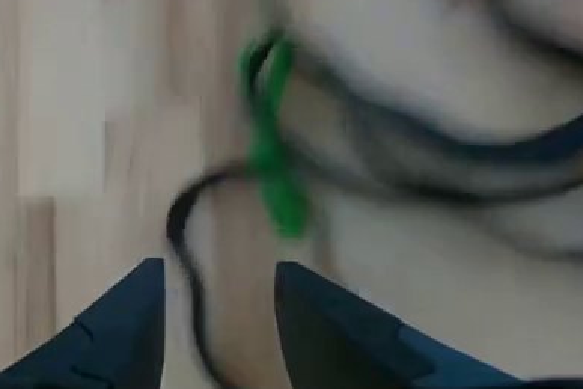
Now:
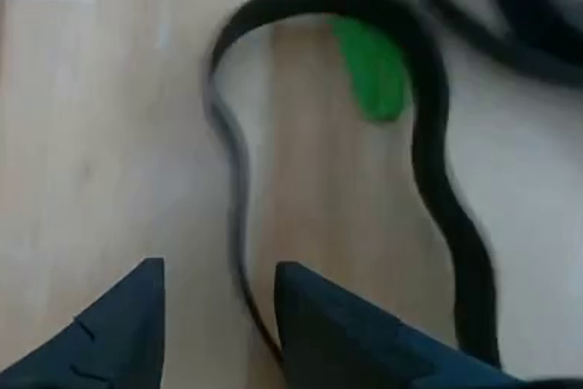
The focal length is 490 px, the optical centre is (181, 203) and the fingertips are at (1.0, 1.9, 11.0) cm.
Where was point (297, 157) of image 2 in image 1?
[238, 271]
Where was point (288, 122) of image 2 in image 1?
[230, 249]
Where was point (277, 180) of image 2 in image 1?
[226, 288]
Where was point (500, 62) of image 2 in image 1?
[367, 199]
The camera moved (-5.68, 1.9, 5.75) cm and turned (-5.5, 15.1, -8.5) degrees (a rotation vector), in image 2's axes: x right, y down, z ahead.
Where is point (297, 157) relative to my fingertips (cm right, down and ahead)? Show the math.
Same point in image 1: (238, 271)
Lens distortion: small
Without the rotation = (238, 271) rotated by (5.5, -15.1, 8.5) degrees = (101, 222)
Parallax in x = 101 - 297 = -196 px
Pixels from centre = 101 - 181 = -80 px
Depth = (focal length * move right - pixels from centre * move ahead) / parallax = (490 * (-5.68) - (-80) * 5.75) / (-196) = (-2783.2 - (-460)) / (-196) = -2323.2 / (-196) = 11.9 cm
Right of the camera = (x - centre x) * depth / focal length = (297 - 181) * 11.9 / 490 = 2.8 cm
Down from the camera = (y - centre y) * depth / focal length = (157 - 203) * 11.9 / 490 = -1.1 cm
Offset = (right, down, depth) - fingertips = (2.8, -1.1, 11.9) - (1.0, 1.9, 11.0) = (1.8, -3.0, 0.9) cm
Between the fingers? no
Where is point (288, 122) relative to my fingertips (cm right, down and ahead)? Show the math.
Same point in image 1: (230, 249)
Lens distortion: small
Without the rotation = (230, 249) rotated by (5.5, -15.1, 8.5) degrees = (97, 199)
Parallax in x = 97 - 288 = -191 px
Pixels from centre = 97 - 181 = -84 px
Depth = (focal length * move right - pixels from centre * move ahead) / parallax = (490 * (-5.68) - (-84) * 5.75) / (-191) = (-2783.2 - (-483)) / (-191) = -2300.2 / (-191) = 12.0 cm
Right of the camera = (x - centre x) * depth / focal length = (288 - 181) * 12.0 / 490 = 2.6 cm
Down from the camera = (y - centre y) * depth / focal length = (122 - 203) * 12.0 / 490 = -2.0 cm
Offset = (right, down, depth) - fingertips = (2.6, -2.0, 12.0) - (1.0, 1.9, 11.0) = (1.6, -3.9, 1.0) cm
Between the fingers? no
